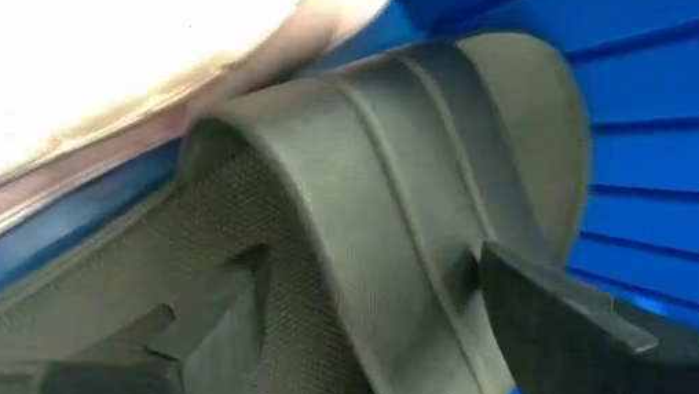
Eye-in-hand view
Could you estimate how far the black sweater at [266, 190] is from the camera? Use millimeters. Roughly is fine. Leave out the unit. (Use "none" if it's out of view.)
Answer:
none
The spot at [589, 329] from the spot at [351, 72], distance? Use millimeters. Roughly is fine. Leave out the unit.
Answer:
76
From where this photo was taken, how far away is the black slide at [359, 201]? Use millimeters. Roughly is fine. Leave out the unit. (Use "none" if it's out of view.)
Answer:
101
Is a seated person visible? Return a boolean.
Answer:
False
